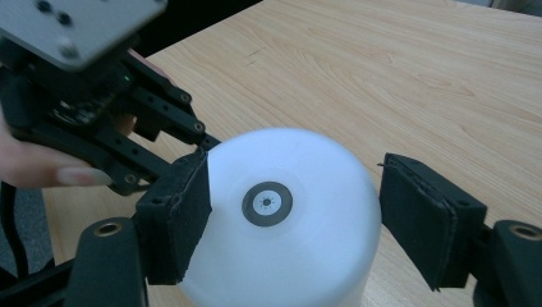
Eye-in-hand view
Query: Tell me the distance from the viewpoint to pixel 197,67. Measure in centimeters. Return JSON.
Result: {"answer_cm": 41.9}
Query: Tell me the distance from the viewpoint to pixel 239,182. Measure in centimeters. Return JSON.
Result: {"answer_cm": 9.6}
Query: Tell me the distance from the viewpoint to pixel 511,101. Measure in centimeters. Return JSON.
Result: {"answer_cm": 27.0}
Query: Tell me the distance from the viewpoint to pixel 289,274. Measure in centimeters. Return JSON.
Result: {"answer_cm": 7.6}
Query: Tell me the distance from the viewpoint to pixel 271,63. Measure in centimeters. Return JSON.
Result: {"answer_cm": 39.0}
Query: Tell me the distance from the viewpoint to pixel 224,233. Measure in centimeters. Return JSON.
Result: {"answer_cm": 8.6}
